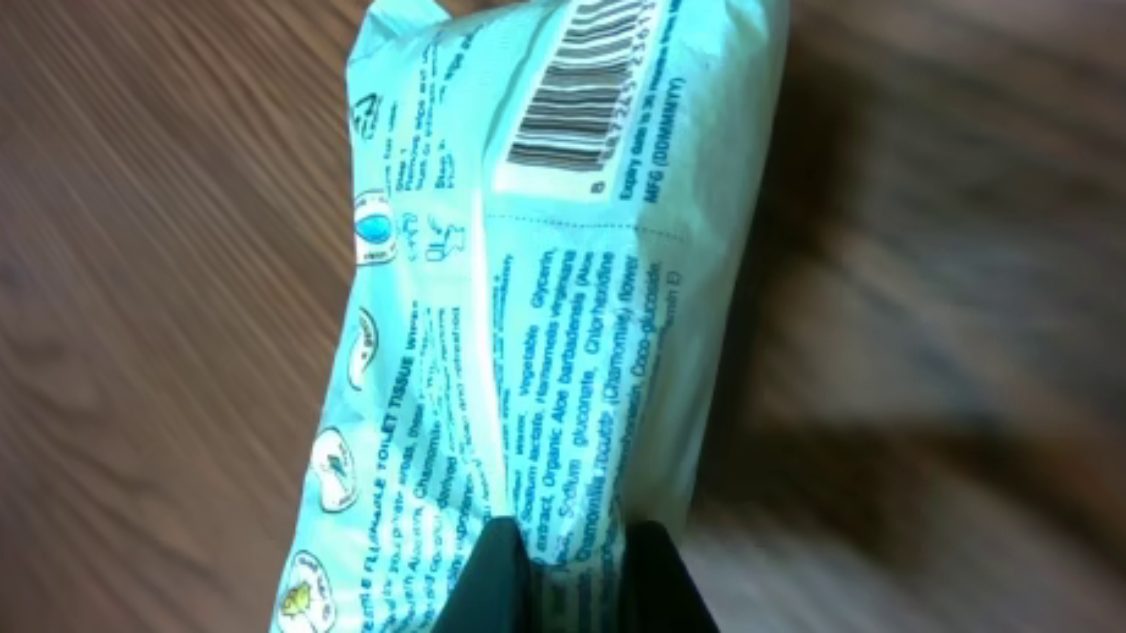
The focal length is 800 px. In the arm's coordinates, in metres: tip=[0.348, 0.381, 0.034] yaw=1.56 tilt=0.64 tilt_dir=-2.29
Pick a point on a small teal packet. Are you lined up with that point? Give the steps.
Small teal packet: at (563, 113)
Where the gripper would land, going straight down: (722, 479)
Gap right in the picture ≈ -0.004 m
Gap up in the picture ≈ 0.053 m
Picture right, in the arm's axes = (cos(yaw), sin(yaw)) = (cos(1.56), sin(1.56)) = (0.011, 1.000)
Picture up, in the arm's axes = (-sin(yaw), cos(yaw)) = (-1.000, 0.011)
Move = gap right × picture right + gap up × picture up = -0.004 × (0.011, 1.000) + 0.053 × (-1.000, 0.011) = (-0.053, -0.003) m
New position = tip + move = (0.348, 0.381) + (-0.053, -0.003) = (0.295, 0.378) m
Length of the move = √((-0.053)² + (-0.003)²) = 0.053 m
Lined up (within 0.02 m)? 0.053 ≥ 0.02, so no
